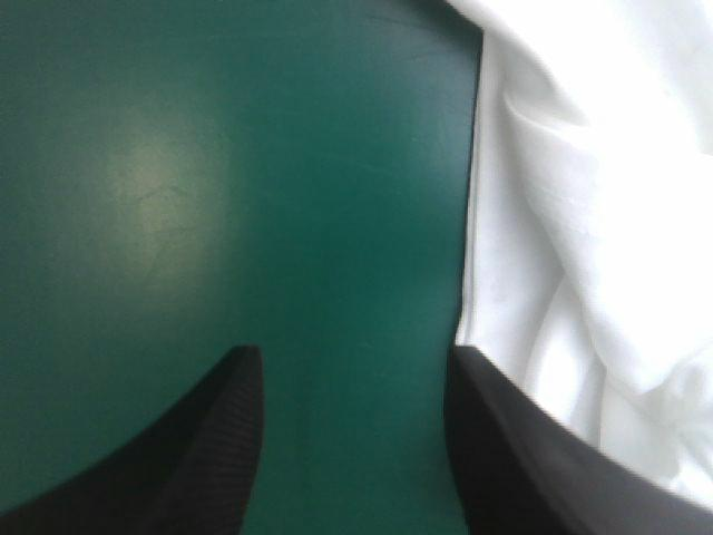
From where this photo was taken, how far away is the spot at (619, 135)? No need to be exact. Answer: ~0.16 m.
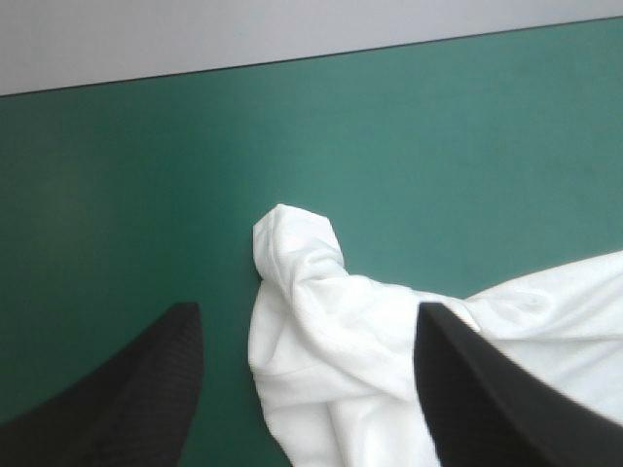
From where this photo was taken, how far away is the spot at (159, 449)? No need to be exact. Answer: ~0.09 m.
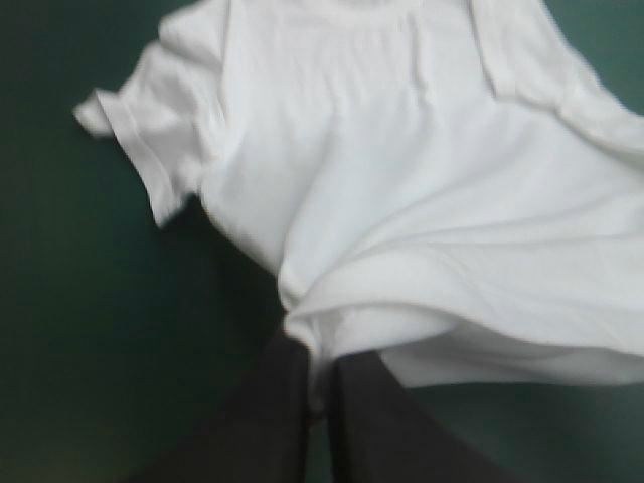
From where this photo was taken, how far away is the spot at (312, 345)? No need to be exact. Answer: ~0.10 m.
